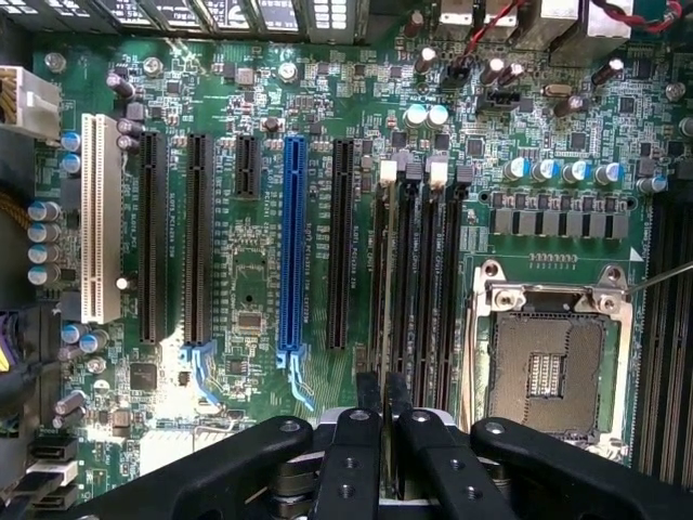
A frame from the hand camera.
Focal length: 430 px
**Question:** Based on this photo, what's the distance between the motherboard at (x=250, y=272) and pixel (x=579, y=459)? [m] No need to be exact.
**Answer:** About 0.14 m

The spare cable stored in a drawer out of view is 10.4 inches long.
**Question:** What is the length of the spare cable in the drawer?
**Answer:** The spare cable is 10.4 inches long.

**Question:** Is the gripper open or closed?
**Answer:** Nearly closed.

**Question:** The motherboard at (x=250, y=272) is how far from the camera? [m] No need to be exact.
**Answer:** About 0.19 m

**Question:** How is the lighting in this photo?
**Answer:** The scene is well lit, with some bright glare near the lower left of the board.

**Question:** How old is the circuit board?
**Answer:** I can't tell its age from the photo.

